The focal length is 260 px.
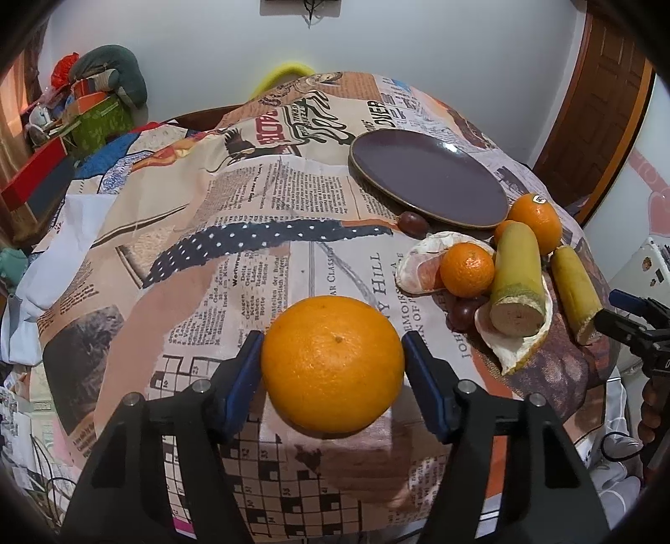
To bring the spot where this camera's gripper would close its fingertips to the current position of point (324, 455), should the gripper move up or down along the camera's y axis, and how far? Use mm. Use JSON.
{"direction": "down", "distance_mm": 54}

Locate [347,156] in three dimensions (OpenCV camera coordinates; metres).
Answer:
(0.014, -0.132, 0.279)

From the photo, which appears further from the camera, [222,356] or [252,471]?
[222,356]

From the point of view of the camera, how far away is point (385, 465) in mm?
98

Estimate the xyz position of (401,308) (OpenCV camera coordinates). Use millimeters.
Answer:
(40, 24, 154)

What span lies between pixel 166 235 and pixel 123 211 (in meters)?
0.096

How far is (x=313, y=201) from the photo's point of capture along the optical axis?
0.211 meters

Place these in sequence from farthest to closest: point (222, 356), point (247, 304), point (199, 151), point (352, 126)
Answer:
1. point (352, 126)
2. point (199, 151)
3. point (247, 304)
4. point (222, 356)

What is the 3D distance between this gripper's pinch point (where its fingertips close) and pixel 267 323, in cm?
3.9

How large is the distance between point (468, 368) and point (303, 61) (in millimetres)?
1540

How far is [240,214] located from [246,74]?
4.623 ft

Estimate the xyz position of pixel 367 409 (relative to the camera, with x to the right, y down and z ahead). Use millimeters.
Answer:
(12, 54, 89)

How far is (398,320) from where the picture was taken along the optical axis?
14.9cm

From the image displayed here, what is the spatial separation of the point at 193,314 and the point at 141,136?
92.0cm

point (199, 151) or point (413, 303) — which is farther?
point (199, 151)

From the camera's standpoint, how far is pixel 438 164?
293 mm

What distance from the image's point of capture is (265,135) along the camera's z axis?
30.3cm

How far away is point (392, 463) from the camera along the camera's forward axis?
0.099m

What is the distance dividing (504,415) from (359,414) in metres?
0.054

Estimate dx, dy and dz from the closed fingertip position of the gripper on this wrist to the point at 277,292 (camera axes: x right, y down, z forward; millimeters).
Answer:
(-34, -21, 19)

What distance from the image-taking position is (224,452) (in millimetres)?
94

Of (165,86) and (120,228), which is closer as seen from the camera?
(120,228)

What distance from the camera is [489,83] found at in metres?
1.200

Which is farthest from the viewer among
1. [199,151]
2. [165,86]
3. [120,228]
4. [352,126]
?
[165,86]

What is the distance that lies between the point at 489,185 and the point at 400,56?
1.410m

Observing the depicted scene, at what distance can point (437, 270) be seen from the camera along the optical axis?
0.168m

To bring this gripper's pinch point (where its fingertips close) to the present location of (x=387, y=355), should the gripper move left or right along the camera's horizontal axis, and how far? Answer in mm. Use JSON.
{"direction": "right", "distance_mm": 21}
